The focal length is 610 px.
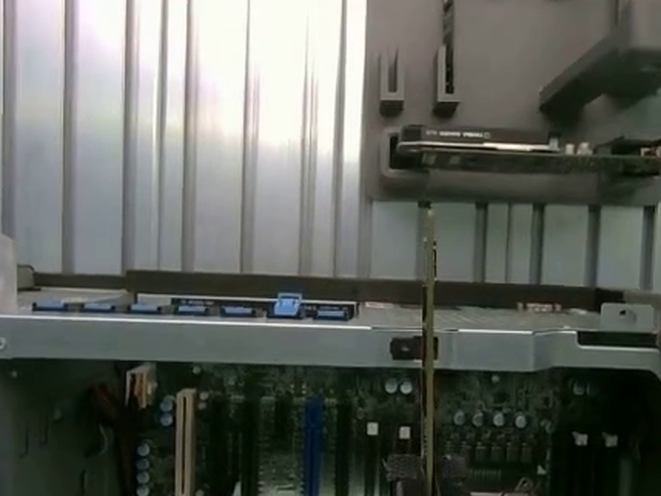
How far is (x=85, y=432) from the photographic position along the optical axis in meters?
0.346

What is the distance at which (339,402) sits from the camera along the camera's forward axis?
0.394 meters

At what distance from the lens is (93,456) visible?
1.163ft

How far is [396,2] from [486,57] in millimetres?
70

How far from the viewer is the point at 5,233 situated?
424mm

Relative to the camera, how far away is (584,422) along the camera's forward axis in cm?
38.3

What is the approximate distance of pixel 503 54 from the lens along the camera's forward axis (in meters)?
0.406

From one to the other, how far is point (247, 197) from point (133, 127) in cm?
8.9

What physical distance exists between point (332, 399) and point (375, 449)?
0.043m

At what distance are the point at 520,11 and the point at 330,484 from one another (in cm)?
33.9

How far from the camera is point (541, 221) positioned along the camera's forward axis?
0.411 m

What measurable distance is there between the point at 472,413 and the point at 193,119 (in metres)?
0.271

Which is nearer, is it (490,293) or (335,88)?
(490,293)

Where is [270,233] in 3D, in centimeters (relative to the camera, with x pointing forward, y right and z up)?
(41.7, -4.0, 0.9)

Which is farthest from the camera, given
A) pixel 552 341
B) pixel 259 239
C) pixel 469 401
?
pixel 259 239

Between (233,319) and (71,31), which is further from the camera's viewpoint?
(71,31)

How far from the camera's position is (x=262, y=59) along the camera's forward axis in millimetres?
423

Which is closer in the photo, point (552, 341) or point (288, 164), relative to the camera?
point (552, 341)

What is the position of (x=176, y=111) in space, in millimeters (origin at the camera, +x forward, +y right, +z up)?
(423, -102, 90)

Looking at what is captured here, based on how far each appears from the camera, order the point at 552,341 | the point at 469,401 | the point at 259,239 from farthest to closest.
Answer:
1. the point at 259,239
2. the point at 469,401
3. the point at 552,341

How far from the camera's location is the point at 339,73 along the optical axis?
420 millimetres

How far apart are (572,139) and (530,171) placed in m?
0.052

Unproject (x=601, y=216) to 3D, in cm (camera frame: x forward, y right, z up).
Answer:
(40.9, 18.9, 2.2)
